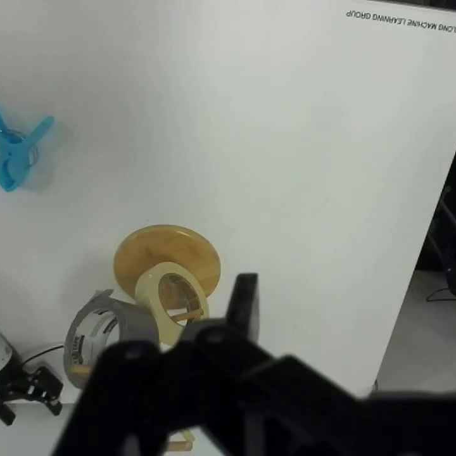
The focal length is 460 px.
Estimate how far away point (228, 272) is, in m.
0.753
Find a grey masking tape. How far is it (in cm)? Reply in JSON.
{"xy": [134, 327], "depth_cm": 51.2}
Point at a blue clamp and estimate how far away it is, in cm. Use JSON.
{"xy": [16, 144], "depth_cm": 58.6}
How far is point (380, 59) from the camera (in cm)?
58.7
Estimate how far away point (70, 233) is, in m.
0.690
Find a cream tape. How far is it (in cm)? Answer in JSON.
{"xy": [168, 282], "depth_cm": 64.1}
